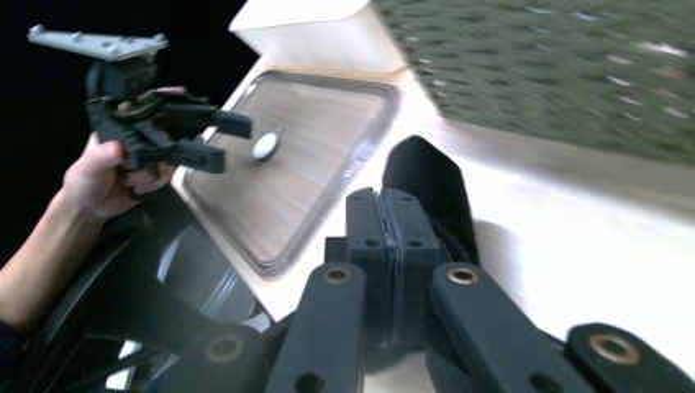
depth margin point column 300, row 236 over point column 667, row 303:
15cm
point column 525, row 176 depth from viewpoint:
21cm
3D distance between point column 667, row 303 and point column 271, row 179:
32cm
